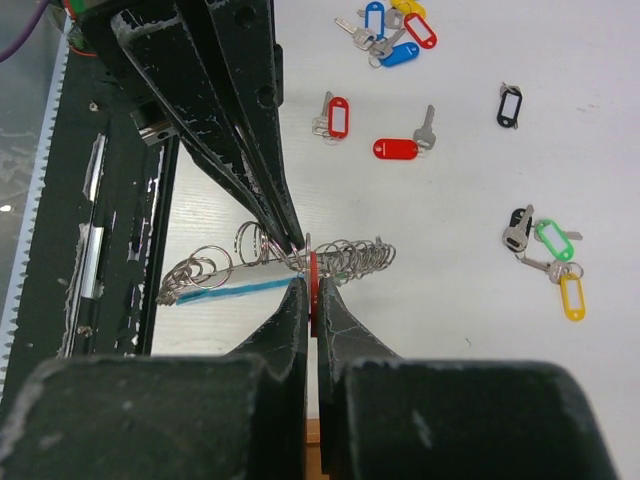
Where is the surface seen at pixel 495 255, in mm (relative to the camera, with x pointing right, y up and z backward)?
(182, -15, -403)

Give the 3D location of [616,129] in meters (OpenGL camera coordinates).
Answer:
(0.338, 0.127, -0.440)

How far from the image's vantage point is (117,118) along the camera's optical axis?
16.00 inches

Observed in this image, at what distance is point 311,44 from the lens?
1.444 ft

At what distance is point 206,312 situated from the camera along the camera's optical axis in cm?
37.7

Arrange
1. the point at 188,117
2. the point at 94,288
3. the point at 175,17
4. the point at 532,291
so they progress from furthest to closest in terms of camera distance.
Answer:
the point at 532,291 → the point at 94,288 → the point at 188,117 → the point at 175,17

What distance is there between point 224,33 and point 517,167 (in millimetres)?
384

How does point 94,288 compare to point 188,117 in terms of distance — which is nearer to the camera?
point 188,117

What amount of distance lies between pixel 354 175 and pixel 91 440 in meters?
0.395

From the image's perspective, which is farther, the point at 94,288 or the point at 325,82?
the point at 325,82

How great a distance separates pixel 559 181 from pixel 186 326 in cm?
42.0

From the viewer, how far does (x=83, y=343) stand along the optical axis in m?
0.363

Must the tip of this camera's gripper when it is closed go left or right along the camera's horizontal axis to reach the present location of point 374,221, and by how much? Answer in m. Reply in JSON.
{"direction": "right", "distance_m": 0.058}

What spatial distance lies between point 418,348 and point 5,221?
0.424 m

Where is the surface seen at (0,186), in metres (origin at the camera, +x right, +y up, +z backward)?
(-0.319, 0.055, -0.386)

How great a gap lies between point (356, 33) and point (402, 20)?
0.058 meters

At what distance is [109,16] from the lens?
4.74 inches

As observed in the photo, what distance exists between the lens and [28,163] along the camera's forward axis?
0.393 meters

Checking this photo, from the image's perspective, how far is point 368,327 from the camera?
383 mm

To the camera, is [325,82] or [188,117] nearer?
[188,117]

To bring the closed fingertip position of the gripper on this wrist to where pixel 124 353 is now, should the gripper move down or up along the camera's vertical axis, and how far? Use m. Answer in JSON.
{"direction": "down", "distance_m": 0.089}

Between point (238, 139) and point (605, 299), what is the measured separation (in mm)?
419

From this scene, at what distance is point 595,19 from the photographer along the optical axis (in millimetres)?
467

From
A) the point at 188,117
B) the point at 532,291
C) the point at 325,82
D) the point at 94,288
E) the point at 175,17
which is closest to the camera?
the point at 175,17

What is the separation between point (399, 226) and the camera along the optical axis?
1.325 feet

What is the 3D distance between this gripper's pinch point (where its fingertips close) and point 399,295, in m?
0.257

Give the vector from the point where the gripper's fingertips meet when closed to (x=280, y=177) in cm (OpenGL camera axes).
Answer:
(-1.6, 4.6, -2.9)
